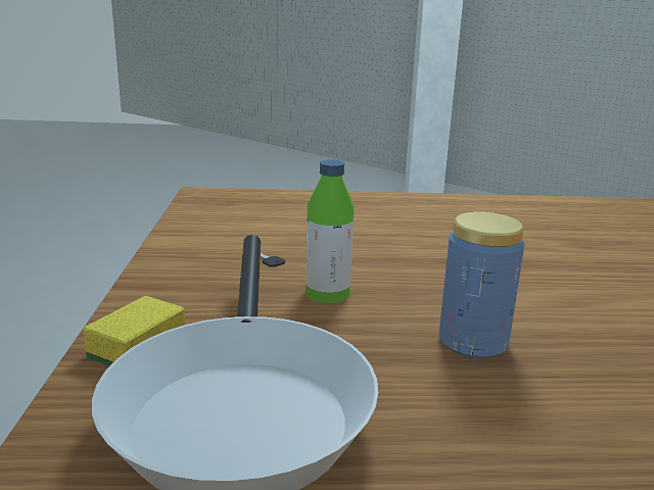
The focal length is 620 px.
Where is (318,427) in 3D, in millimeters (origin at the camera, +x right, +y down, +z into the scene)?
(-8, 161, 552)

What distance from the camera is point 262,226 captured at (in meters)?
1.05

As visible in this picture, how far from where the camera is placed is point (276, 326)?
2.126 ft

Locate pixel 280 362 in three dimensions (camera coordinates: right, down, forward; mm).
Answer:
(-48, 121, 641)

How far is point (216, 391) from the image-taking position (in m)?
0.60

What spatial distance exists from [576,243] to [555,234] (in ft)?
0.15

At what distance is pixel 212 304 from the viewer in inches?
30.52

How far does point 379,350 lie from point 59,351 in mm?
1457

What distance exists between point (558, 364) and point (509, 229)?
6.37 inches

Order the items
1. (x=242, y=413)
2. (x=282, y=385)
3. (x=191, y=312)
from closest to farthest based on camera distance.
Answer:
1. (x=242, y=413)
2. (x=282, y=385)
3. (x=191, y=312)

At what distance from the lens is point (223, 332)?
2.115 feet

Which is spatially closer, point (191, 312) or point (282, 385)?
point (282, 385)

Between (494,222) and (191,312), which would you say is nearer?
(494,222)

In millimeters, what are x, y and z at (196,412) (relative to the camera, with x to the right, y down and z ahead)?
(-118, 152, 567)

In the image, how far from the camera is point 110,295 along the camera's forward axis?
791mm

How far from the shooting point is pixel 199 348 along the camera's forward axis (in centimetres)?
63.3

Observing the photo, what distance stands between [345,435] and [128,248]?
2.25 metres

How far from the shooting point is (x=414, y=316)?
0.76 metres

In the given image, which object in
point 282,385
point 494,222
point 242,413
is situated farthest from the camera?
point 494,222

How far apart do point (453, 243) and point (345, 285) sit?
185 mm

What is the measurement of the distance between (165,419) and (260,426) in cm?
8.5

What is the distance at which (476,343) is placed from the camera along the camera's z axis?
662mm
